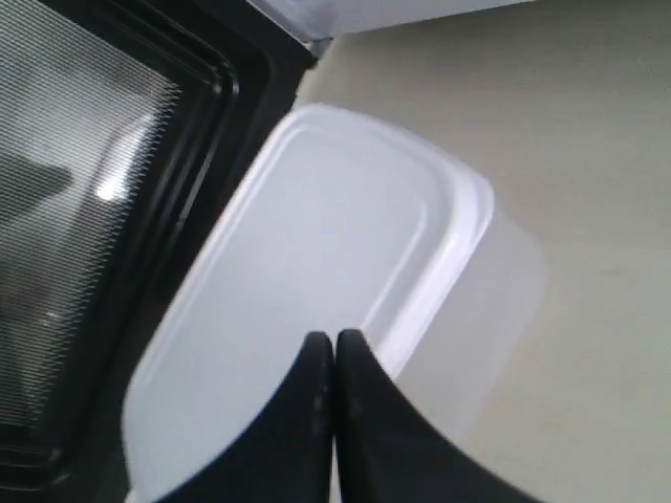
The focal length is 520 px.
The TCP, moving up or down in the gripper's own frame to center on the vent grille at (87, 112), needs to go 3.2 centimetres up.
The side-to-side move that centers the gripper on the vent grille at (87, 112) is 13.4 centimetres to the left.
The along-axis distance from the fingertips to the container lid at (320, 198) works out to 11.5 centimetres.
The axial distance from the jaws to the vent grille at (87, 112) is 19.4 centimetres.
